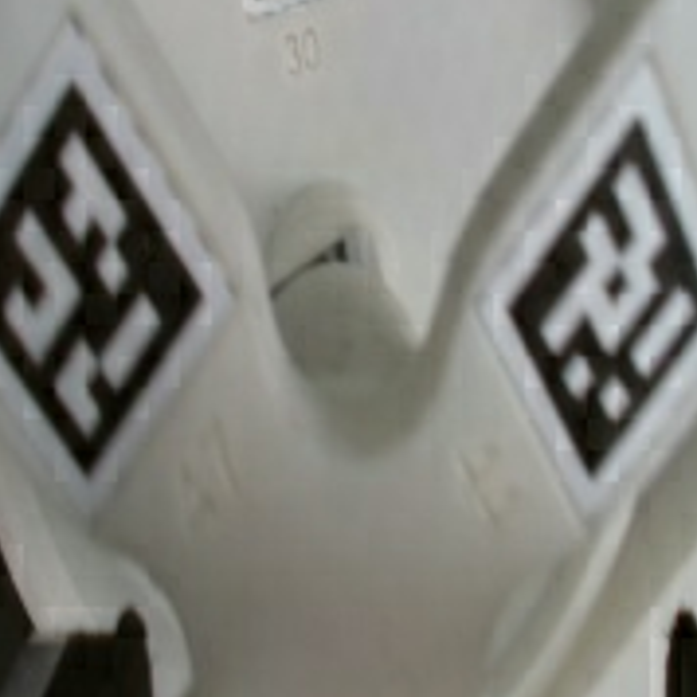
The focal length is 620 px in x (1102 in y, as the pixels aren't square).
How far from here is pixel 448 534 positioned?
0.081 m

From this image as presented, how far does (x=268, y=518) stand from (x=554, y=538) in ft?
0.124

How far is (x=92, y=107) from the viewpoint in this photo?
6.9cm

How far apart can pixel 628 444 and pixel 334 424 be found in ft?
0.126

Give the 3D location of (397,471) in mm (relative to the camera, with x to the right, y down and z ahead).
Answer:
(6, 9, 79)

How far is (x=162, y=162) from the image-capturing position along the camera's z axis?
7.0 centimetres

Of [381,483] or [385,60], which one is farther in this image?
[385,60]

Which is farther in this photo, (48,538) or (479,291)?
(48,538)

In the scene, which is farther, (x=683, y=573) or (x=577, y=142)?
(x=683, y=573)

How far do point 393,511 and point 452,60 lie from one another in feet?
0.373

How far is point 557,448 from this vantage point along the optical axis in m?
0.079

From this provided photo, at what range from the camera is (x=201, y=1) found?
0.169 m

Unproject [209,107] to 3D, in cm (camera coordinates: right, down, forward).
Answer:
(-3.9, -3.8, 17.4)

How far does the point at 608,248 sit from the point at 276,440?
43 mm

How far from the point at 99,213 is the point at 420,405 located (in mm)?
40

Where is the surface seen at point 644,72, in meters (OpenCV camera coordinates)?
(0.034, -0.018, 0.070)

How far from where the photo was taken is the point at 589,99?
71mm

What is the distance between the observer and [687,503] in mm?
192

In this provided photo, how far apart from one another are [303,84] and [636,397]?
11.7 cm

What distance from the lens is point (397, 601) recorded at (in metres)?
0.082

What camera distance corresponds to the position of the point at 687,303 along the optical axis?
7.6 cm
